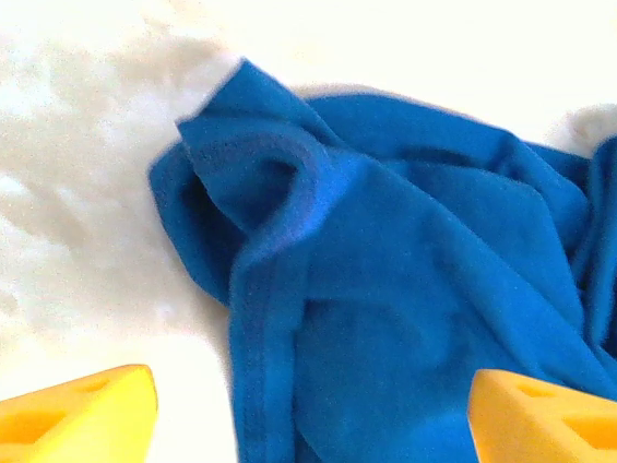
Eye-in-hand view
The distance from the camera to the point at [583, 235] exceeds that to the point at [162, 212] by 48 millimeters.
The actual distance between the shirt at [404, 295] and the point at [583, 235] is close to 113 millimeters.
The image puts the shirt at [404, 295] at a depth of 138 millimeters.
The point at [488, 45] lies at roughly 227 millimeters from the camera.
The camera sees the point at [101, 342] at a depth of 144 millimeters.
